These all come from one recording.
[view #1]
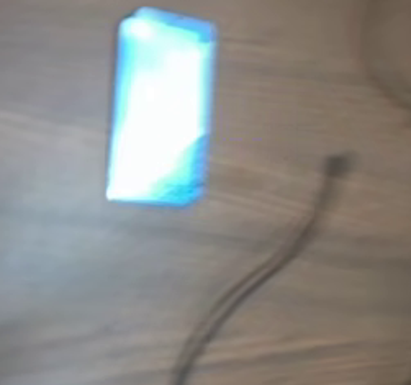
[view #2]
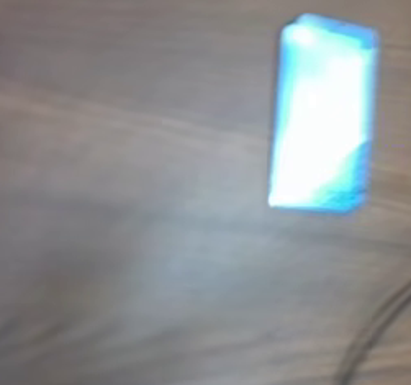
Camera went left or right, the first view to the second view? left
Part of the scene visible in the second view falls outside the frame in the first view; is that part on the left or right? left
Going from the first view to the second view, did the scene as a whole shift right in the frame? yes
